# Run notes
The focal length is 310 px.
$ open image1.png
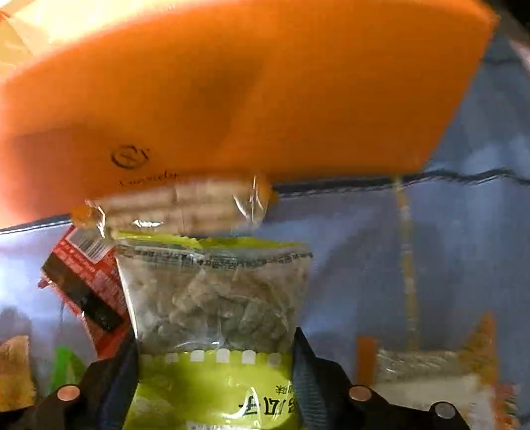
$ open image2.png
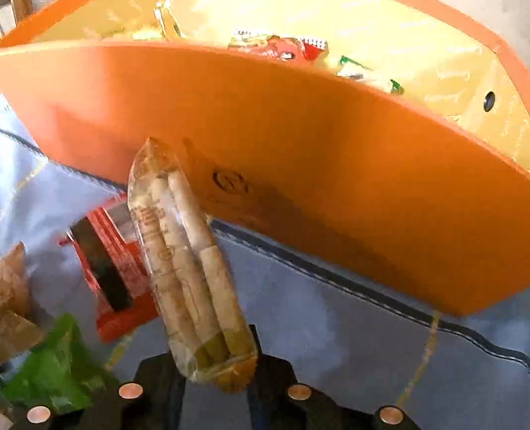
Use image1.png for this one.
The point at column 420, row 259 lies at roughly 15.3 cm from the camera.
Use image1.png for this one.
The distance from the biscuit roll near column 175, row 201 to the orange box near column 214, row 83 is 5.7 cm.
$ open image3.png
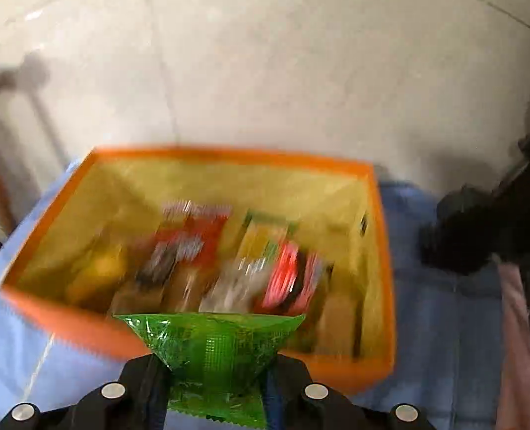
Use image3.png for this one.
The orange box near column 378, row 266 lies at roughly 23.9 cm from the camera.
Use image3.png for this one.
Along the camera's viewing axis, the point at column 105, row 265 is 29.1 cm out.
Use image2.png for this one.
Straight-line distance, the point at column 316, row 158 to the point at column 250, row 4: 22.8 cm.
